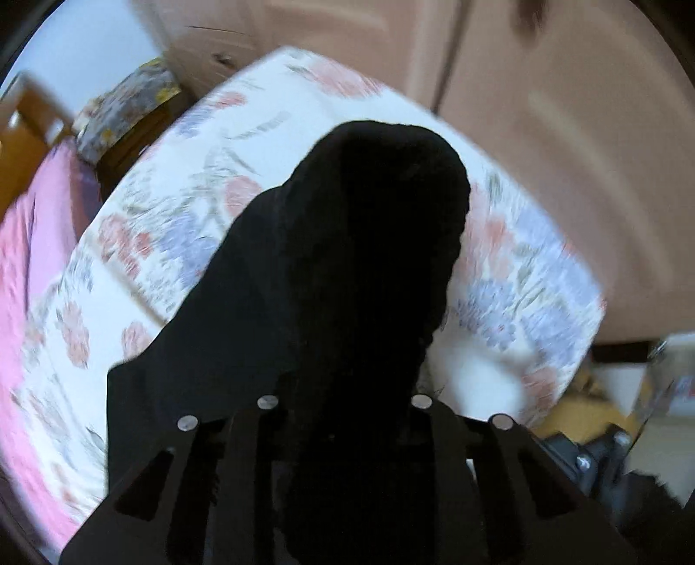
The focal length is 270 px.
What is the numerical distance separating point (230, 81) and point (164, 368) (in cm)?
38.9

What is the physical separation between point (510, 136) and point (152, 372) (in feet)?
1.366

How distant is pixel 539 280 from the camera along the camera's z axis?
0.726 feet

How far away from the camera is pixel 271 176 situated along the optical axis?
24.9 cm

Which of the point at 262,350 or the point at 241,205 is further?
the point at 241,205

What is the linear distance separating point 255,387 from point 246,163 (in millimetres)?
223

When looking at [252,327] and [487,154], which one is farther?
[487,154]

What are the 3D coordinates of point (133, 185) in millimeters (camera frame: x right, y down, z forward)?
(-289, -137, 259)

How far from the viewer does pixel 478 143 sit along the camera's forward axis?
24.5cm

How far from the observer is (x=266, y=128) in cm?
26.0

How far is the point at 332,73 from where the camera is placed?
0.274m

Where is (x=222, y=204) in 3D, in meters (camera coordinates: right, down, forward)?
(-0.127, -0.084, 0.246)

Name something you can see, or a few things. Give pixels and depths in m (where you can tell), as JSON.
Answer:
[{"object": "floral bed", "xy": [183, 244], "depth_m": 0.241}, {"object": "pink blanket", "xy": [26, 270]}, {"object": "patterned cushion", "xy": [130, 104]}]

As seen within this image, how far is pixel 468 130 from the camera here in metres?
0.240

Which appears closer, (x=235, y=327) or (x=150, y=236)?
(x=235, y=327)

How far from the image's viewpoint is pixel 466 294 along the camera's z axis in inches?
8.77

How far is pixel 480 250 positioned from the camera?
9.00 inches

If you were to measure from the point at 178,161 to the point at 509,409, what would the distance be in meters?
0.458
